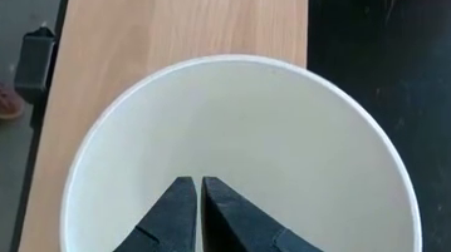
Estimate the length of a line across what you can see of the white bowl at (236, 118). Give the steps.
Actual span: about 14.1 cm
Opposite edges: (71, 167), (402, 165)
Span in pixels = sqrt((402 - 71)^2 + (167 - 165)^2) = 331 px
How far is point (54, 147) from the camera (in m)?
0.301
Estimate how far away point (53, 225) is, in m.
0.288
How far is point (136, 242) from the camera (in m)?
0.070
